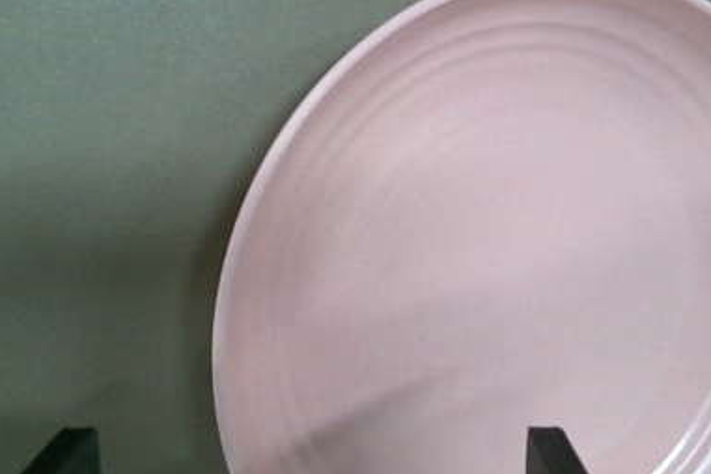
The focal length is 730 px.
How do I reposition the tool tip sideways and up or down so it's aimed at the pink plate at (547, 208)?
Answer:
right by 6.7 centimetres / up by 4.6 centimetres
